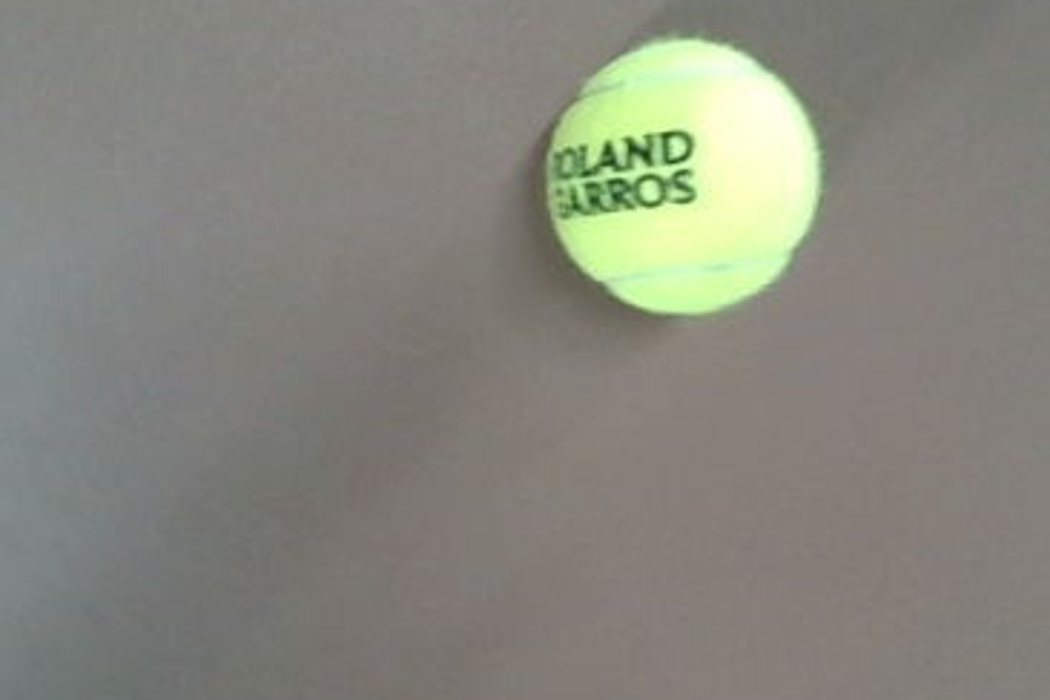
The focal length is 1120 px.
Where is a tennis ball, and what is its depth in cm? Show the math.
Pixel: (681, 164)
Opposite edges: (606, 281), (765, 70)
Size in the image = √((765 − 606)² + (281 − 70)²) = 264 px
True size ≈ 6.7 cm
Depth = focal length × true size ÷ size in the image = 1120 × 6.7 ÷ 264 = 28.4 cm
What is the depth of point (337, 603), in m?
0.344
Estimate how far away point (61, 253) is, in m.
0.298
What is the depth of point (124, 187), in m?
0.295
